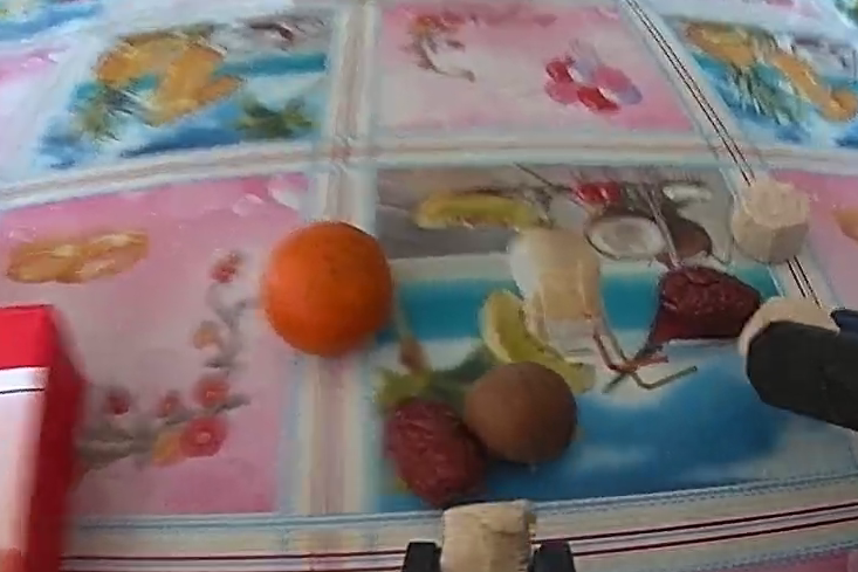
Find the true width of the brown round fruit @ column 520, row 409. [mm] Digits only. 25
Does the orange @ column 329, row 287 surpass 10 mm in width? yes
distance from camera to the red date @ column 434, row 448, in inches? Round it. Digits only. 6
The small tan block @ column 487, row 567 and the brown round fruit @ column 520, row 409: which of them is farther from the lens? brown round fruit
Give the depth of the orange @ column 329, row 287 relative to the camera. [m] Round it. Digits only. 0.17
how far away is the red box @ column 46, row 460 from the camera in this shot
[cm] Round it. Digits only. 14
